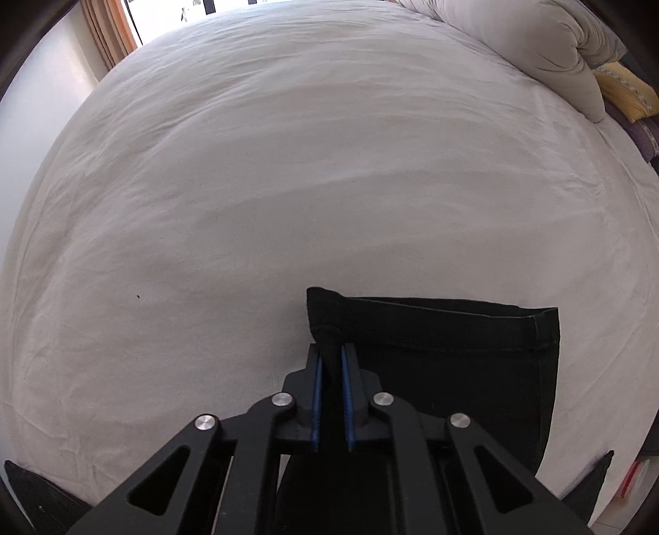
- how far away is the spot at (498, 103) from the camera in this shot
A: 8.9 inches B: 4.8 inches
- A
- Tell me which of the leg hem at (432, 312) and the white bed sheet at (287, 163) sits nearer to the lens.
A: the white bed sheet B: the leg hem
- B
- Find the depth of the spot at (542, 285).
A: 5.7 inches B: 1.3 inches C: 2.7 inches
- A
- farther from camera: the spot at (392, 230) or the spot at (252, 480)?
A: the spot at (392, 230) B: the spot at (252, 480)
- A
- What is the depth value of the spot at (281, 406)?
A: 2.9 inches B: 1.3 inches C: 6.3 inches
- A
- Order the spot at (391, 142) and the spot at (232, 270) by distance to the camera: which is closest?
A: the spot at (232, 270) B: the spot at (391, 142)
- A
